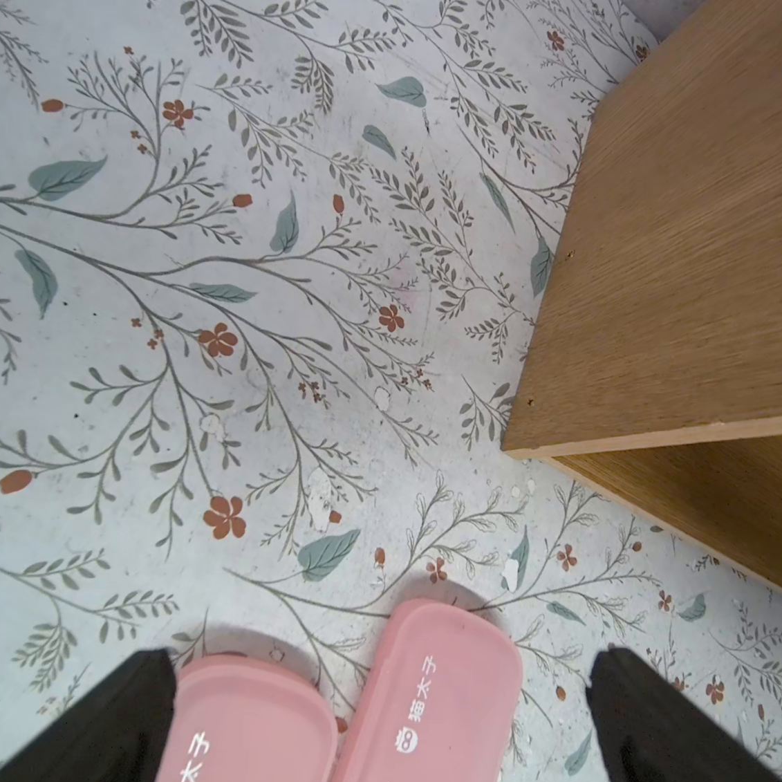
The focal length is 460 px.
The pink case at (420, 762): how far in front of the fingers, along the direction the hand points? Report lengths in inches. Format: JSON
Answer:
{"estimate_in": 2.1}
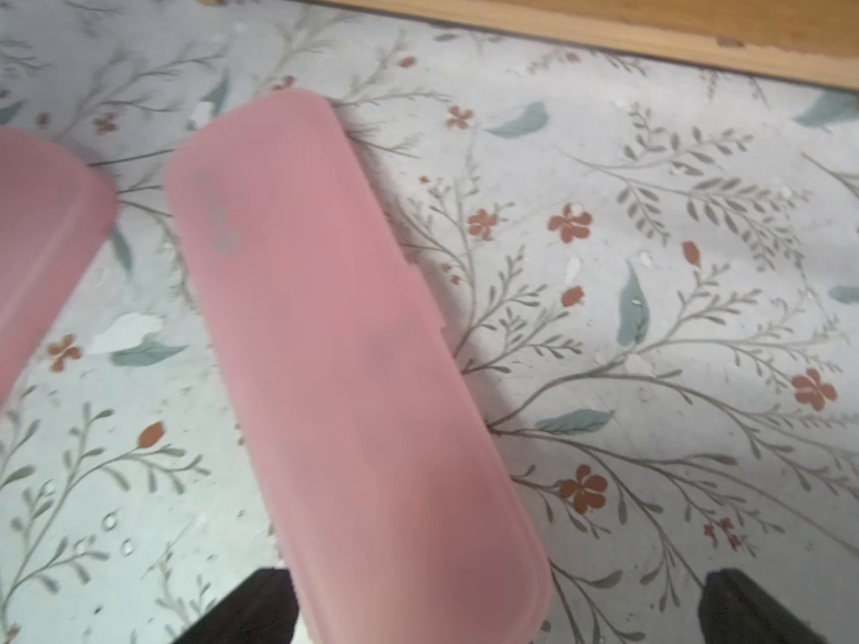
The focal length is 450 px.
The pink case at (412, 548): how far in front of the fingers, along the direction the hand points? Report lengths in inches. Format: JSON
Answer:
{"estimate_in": 1.7}
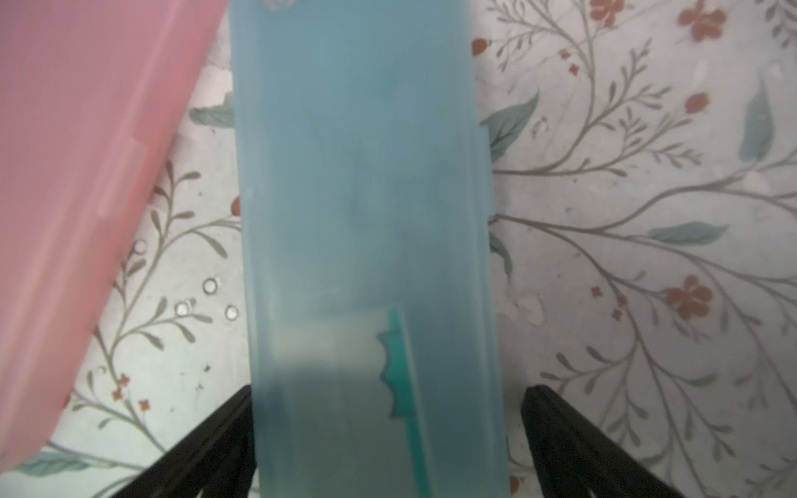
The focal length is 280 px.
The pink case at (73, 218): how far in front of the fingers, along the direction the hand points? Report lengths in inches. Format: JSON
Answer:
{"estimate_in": 0.7}
